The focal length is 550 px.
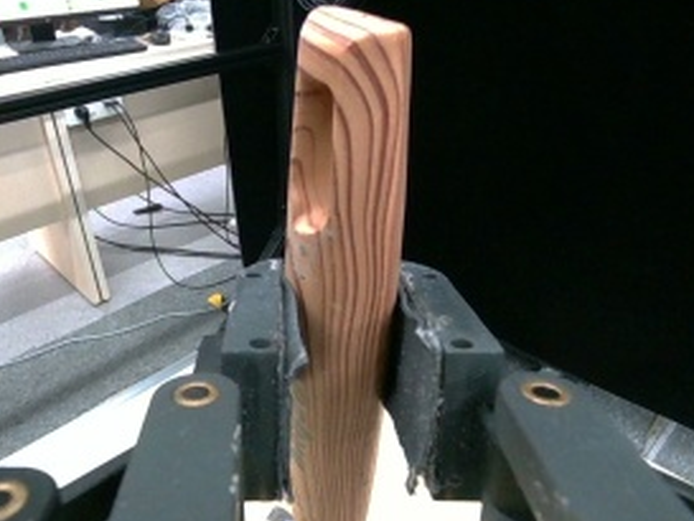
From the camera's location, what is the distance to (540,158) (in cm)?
117.5

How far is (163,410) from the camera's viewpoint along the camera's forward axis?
64mm

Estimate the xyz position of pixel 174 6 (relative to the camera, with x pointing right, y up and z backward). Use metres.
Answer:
(-0.697, 1.026, -2.159)

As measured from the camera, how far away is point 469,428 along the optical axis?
0.081 meters

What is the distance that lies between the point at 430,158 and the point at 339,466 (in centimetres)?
129.1

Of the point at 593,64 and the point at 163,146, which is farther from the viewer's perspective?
the point at 163,146

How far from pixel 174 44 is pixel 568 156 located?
1.334 meters

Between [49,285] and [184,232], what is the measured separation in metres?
0.607

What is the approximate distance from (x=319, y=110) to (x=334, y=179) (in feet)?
0.035

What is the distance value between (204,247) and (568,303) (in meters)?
1.486

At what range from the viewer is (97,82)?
3.621ft

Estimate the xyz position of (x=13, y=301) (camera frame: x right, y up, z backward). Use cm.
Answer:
(-124.4, -15.2, -193.3)

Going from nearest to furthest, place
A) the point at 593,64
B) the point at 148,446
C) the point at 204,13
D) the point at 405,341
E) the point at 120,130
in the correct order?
the point at 148,446, the point at 405,341, the point at 593,64, the point at 120,130, the point at 204,13

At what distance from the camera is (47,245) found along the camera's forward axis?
2040mm

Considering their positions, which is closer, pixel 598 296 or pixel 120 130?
pixel 598 296

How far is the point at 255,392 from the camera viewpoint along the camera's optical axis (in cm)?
7.6

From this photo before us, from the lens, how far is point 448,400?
7.9 centimetres

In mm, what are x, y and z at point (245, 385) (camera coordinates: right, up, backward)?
(-14, -17, -76)

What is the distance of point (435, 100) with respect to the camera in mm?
1281

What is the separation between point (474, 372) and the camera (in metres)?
0.079

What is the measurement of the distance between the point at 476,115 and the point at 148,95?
105.1cm

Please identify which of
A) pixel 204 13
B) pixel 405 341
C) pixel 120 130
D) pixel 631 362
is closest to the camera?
pixel 405 341

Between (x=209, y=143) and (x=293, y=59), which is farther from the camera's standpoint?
(x=209, y=143)
